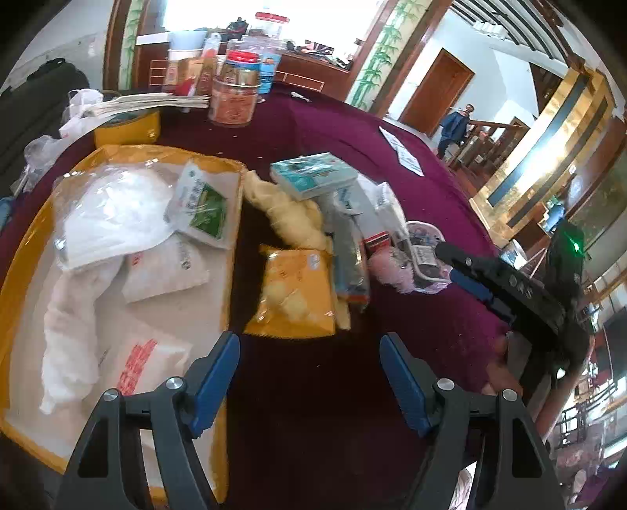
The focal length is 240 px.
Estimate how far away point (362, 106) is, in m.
1.190
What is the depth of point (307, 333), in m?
0.172
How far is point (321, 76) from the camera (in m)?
0.926
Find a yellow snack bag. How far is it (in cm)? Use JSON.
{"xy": [294, 303], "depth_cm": 17.3}
